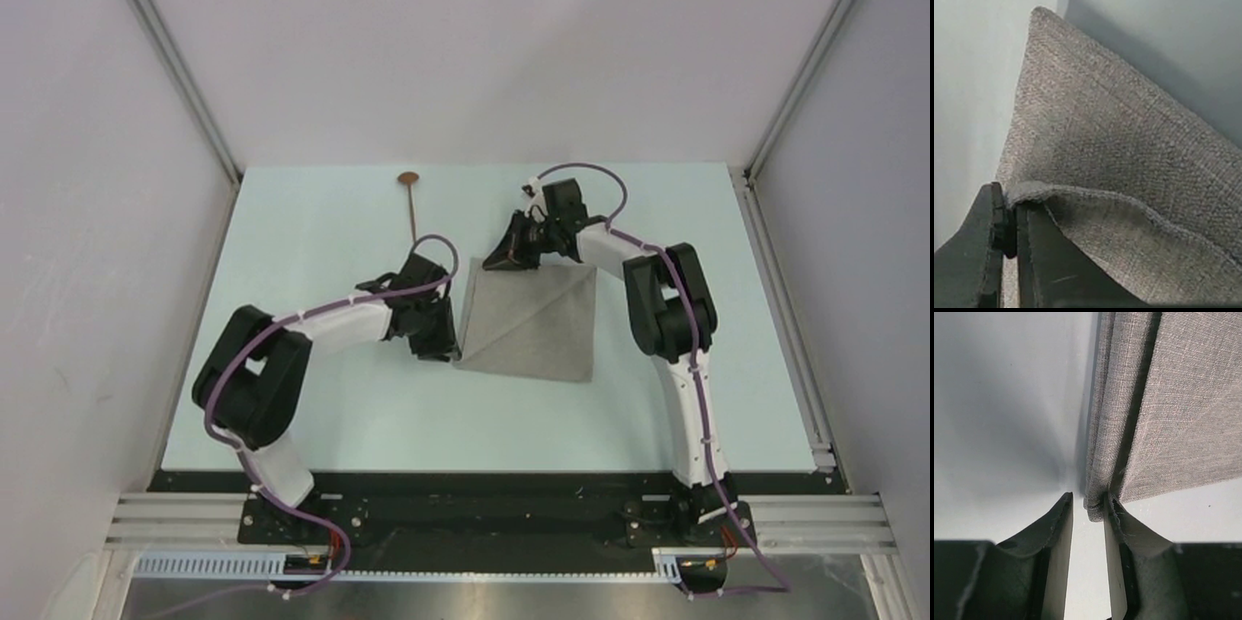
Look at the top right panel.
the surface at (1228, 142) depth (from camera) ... 12.7 centimetres.
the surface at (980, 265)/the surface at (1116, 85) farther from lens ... The surface at (1116, 85).
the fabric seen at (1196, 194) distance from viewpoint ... 13.3 centimetres.
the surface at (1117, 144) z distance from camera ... 14.5 centimetres.
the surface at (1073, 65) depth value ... 14.9 centimetres.
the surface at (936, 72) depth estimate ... 23.1 centimetres.
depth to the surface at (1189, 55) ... 13.3 centimetres.
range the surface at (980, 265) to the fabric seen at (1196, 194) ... 6.2 centimetres.
